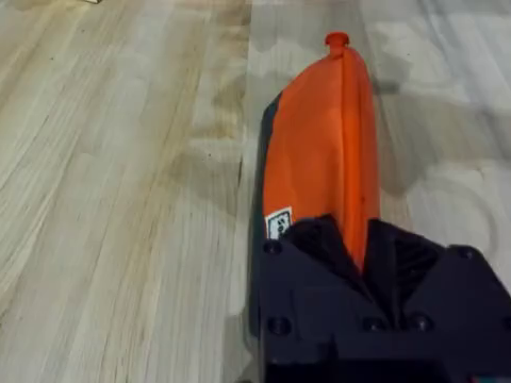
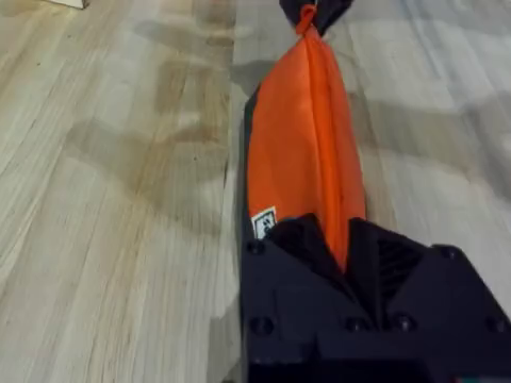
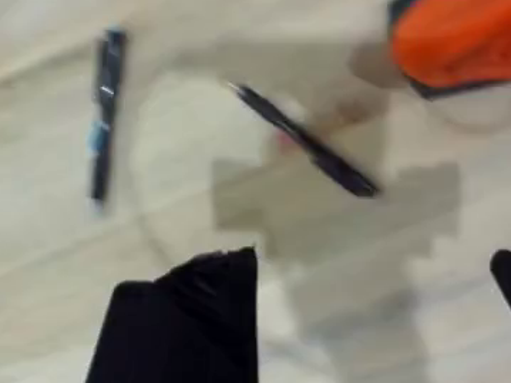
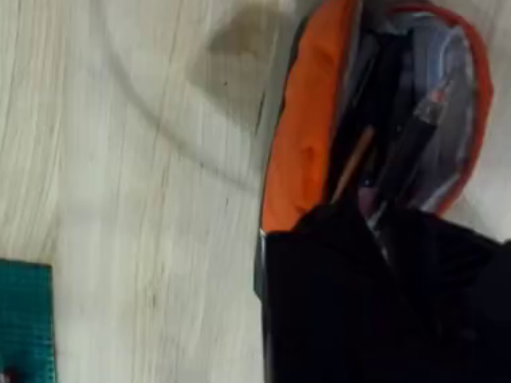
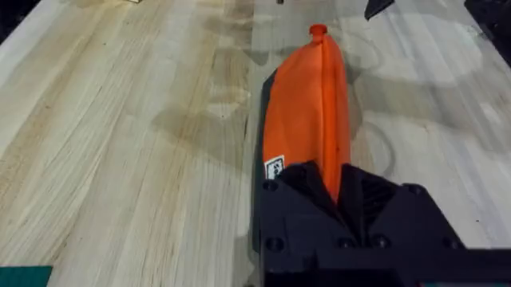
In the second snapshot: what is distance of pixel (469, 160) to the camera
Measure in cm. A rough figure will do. 36 cm
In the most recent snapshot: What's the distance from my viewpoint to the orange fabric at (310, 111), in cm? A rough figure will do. 22 cm
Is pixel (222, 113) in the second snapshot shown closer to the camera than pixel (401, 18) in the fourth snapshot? No
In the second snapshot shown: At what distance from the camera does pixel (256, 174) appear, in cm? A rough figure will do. 26 cm
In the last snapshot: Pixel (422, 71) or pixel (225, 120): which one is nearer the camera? Pixel (225, 120)
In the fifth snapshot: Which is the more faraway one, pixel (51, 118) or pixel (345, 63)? Pixel (345, 63)
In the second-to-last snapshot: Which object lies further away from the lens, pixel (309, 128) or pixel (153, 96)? Pixel (153, 96)
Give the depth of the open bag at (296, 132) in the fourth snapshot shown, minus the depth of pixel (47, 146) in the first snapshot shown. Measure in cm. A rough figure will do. -6 cm
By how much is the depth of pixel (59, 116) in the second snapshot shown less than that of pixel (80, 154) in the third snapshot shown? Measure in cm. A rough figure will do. 8 cm
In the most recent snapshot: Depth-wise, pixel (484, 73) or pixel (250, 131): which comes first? Pixel (250, 131)
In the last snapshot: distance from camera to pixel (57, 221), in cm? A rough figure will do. 24 cm
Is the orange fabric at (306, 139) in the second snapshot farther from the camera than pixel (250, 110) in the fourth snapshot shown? No
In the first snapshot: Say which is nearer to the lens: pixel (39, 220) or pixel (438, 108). Pixel (39, 220)
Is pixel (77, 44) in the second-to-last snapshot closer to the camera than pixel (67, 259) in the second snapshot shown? No
